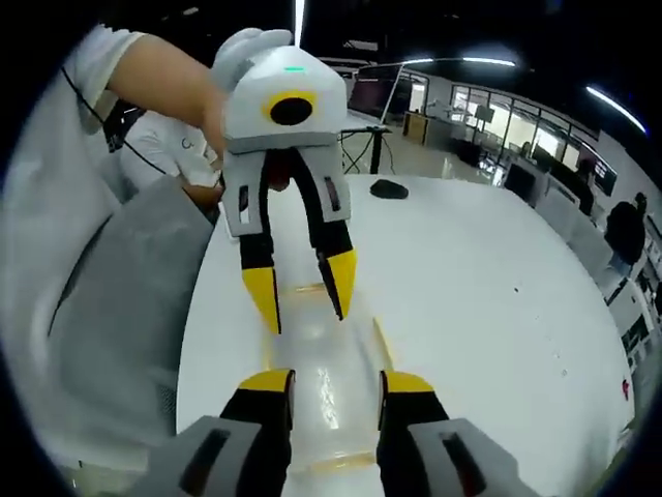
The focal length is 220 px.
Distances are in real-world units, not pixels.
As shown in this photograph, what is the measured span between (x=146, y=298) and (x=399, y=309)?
386 mm

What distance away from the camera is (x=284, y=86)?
8.3cm

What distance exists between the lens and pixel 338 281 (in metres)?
0.15

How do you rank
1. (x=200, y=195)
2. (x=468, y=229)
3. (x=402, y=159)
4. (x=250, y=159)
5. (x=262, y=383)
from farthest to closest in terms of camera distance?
(x=402, y=159), (x=200, y=195), (x=468, y=229), (x=250, y=159), (x=262, y=383)

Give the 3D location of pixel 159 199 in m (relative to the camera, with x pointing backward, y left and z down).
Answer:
(-0.299, 0.321, -0.119)

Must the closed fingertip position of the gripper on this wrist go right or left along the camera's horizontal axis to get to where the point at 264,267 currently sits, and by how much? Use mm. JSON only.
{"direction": "left", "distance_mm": 56}

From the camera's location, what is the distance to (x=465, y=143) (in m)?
3.49

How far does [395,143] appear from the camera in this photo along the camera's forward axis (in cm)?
386.8

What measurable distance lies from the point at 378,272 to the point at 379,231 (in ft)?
0.38

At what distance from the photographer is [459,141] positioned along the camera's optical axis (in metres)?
3.63

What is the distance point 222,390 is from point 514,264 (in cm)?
59.9

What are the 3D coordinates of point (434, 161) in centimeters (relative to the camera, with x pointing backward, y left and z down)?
(-328.3, -184.0, -183.2)

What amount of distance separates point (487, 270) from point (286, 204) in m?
0.47

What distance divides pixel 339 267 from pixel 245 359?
0.18 meters

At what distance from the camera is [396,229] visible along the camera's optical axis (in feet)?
1.43

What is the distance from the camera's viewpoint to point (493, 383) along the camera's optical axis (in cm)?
20.4

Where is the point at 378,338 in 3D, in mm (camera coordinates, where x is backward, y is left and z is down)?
(-266, -59, 97)

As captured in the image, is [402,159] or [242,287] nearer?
[242,287]

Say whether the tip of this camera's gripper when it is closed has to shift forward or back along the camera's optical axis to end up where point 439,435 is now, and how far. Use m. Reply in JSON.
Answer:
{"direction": "back", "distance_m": 0.082}

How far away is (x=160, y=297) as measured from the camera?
0.27 metres

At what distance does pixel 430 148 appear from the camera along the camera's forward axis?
152.39 inches

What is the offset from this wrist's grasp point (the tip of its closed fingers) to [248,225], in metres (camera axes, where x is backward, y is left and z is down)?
(-0.007, 0.066, -0.080)

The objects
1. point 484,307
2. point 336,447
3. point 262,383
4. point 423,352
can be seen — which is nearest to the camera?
point 262,383

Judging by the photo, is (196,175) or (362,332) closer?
(362,332)

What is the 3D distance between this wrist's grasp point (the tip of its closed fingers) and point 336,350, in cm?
13.7

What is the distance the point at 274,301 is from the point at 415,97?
18.579 feet

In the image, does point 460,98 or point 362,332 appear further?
point 460,98
